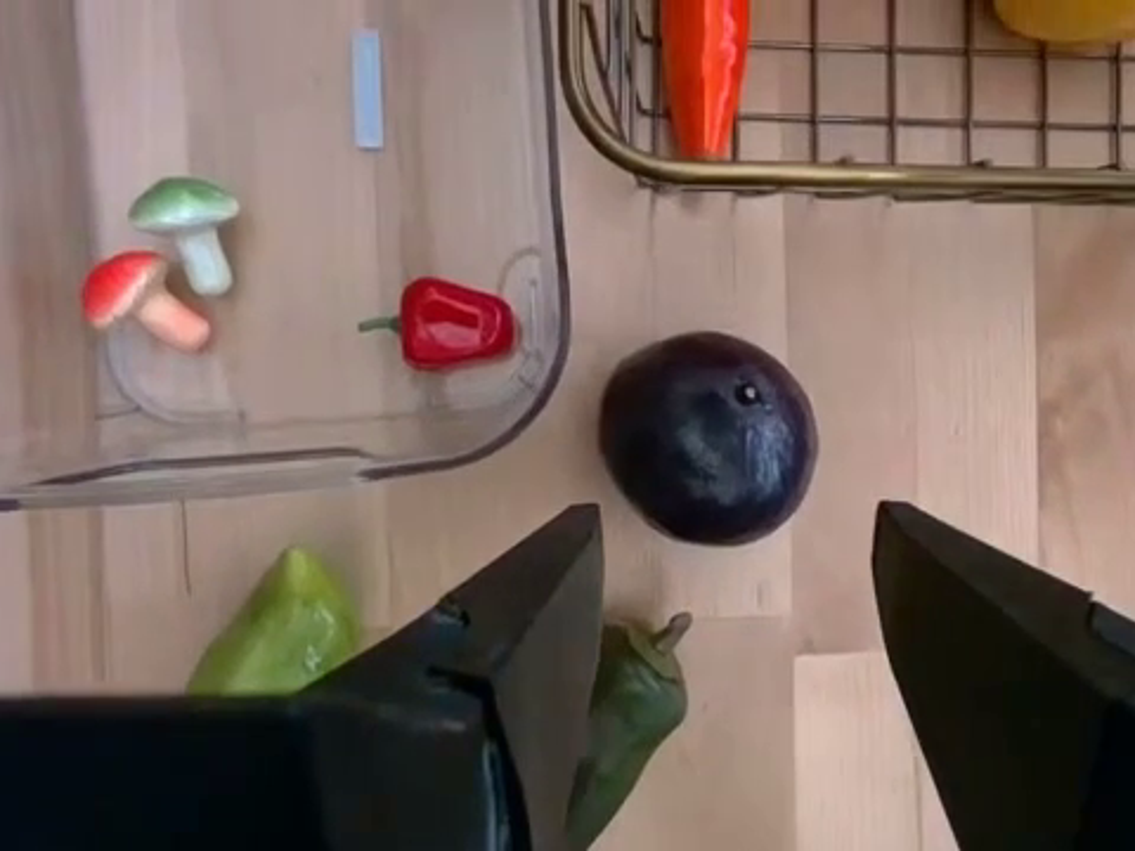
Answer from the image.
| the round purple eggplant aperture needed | 6.6 cm |
